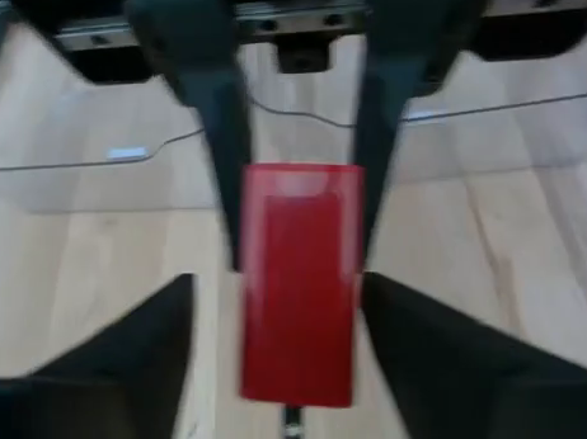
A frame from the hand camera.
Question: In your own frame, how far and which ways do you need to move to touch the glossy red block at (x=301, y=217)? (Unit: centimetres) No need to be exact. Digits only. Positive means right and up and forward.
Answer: 1, 2, 0

